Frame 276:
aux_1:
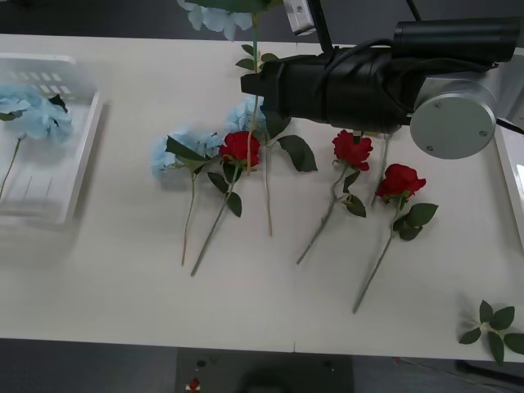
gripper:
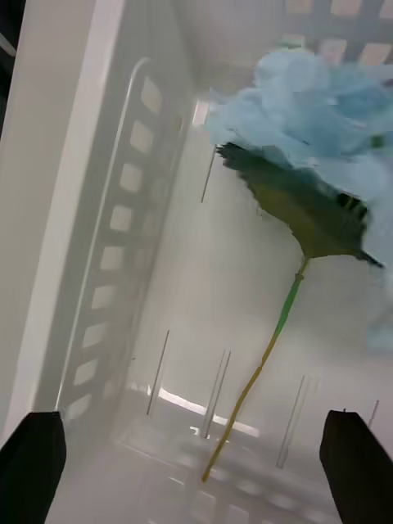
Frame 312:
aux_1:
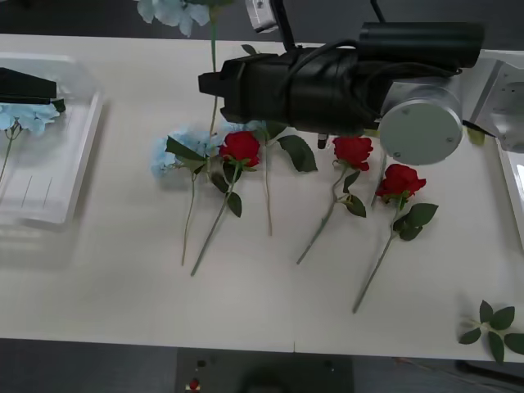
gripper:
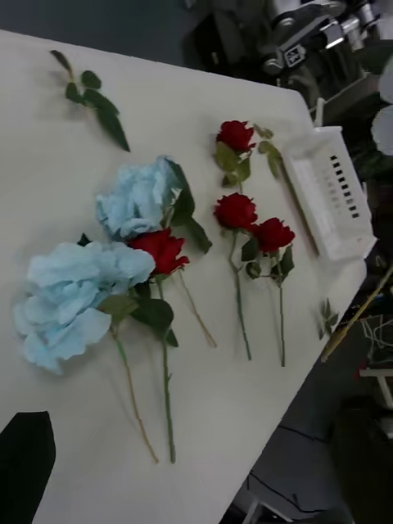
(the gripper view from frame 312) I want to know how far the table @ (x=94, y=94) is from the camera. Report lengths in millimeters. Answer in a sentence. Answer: The table @ (x=94, y=94) sits 469 mm from the camera.
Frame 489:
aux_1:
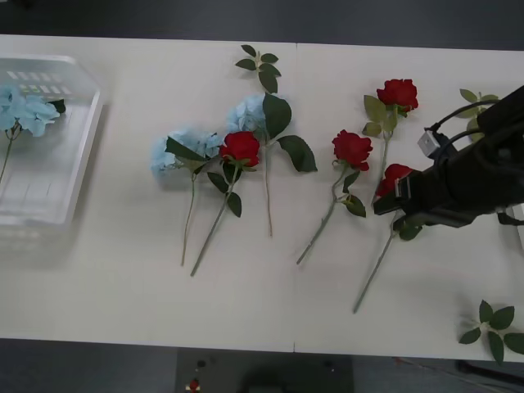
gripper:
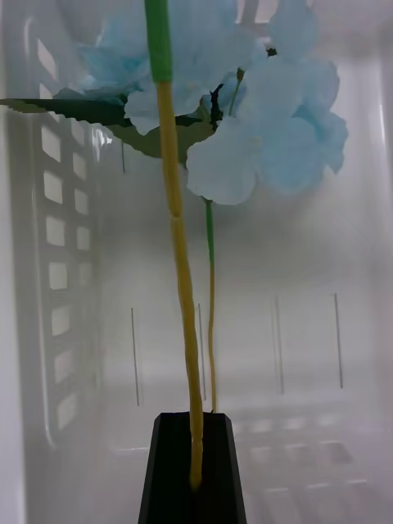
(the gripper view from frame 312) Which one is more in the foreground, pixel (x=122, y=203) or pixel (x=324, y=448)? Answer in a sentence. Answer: Between pixel (x=122, y=203) and pixel (x=324, y=448), the lens is nearest to pixel (x=122, y=203).
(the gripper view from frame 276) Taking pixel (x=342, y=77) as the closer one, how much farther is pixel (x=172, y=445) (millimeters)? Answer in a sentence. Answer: The depth of pixel (x=172, y=445) exceeds that of pixel (x=342, y=77) by 119 mm.
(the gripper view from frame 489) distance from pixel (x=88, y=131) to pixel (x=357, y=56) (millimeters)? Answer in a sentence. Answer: The actual distance between pixel (x=88, y=131) and pixel (x=357, y=56) is close to 223 mm.
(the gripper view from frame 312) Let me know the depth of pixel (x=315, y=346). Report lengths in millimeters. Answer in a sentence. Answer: The z-distance from the camera to pixel (x=315, y=346) is 784 mm.
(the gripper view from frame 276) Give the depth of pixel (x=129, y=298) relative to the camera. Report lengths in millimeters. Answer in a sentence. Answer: The camera's distance to pixel (x=129, y=298) comes out to 237 mm.
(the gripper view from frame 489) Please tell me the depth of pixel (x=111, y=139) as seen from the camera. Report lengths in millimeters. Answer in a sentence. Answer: The depth at pixel (x=111, y=139) is 249 mm.
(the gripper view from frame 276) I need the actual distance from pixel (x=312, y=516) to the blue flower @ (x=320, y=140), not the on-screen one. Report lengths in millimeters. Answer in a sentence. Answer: The vector from pixel (x=312, y=516) to the blue flower @ (x=320, y=140) has a length of 259 mm.
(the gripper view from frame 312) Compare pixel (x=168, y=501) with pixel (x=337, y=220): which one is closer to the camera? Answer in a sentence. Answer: Looking at pixel (x=168, y=501) and pixel (x=337, y=220), the camera sits closer to pixel (x=168, y=501).
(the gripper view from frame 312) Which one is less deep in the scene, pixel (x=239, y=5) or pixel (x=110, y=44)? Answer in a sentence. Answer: Of pixel (x=239, y=5) and pixel (x=110, y=44), the one in front from the camera's view is pixel (x=110, y=44).
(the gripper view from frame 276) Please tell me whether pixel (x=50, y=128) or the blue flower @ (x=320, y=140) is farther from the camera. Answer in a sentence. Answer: Comparing how far pixel (x=50, y=128) and the blue flower @ (x=320, y=140) are from the camera, the farther is pixel (x=50, y=128).
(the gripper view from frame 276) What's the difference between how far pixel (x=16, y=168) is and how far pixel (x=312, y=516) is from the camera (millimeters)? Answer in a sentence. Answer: Along the viewing axis, pixel (x=16, y=168) lies beyond pixel (x=312, y=516) by 62 mm.
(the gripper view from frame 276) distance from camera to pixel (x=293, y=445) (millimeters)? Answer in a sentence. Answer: Relative to the camera, pixel (x=293, y=445) sits at a depth of 236 mm.
